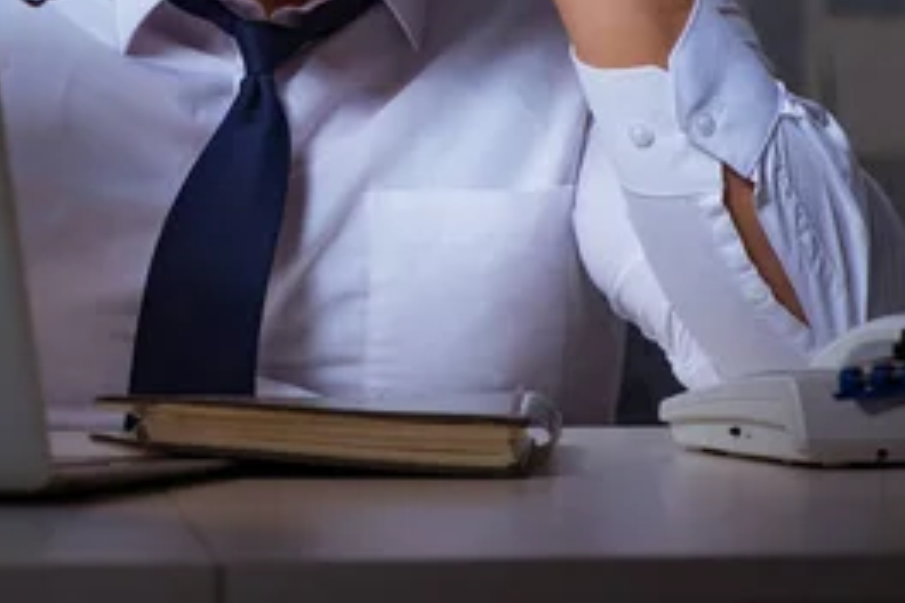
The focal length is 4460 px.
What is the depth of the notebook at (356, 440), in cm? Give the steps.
Edges: (98, 438), (558, 435)
Actual size ≈ 30.6 cm
Size in the image = √((558 − 98)² + (438 − 435)²) = 460 px
Distance from the camera = focal length × actual size ÷ size in the image = 4460 × 30.6 ÷ 460 = 296.7 cm
